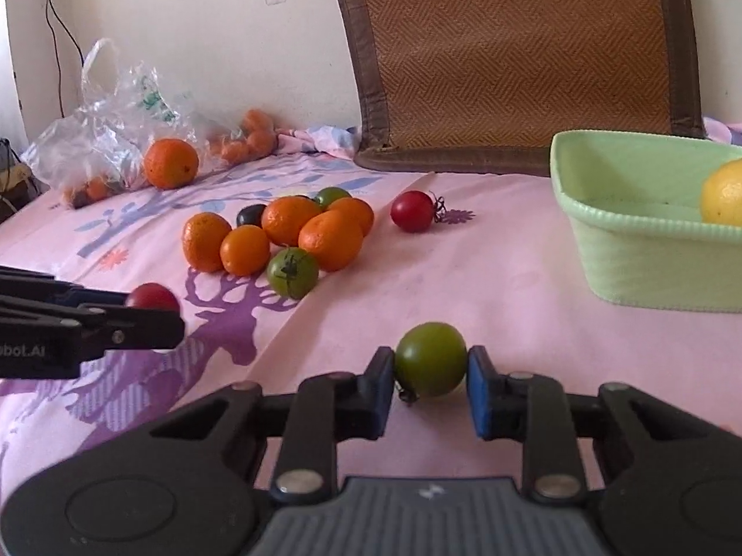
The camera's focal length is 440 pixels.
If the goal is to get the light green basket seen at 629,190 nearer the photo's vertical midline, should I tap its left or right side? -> right
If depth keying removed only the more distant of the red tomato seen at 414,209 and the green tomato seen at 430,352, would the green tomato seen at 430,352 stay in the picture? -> yes
